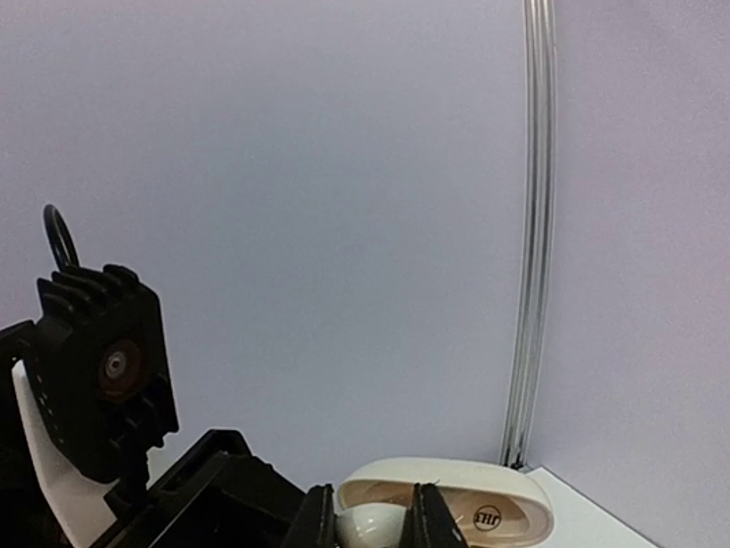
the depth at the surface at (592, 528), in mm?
It's 544 mm away.
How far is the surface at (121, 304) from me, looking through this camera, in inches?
That's 3.9 in.
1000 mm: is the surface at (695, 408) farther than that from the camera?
No.
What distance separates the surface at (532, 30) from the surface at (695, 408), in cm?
56.9 cm
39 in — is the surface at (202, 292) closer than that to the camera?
Yes.
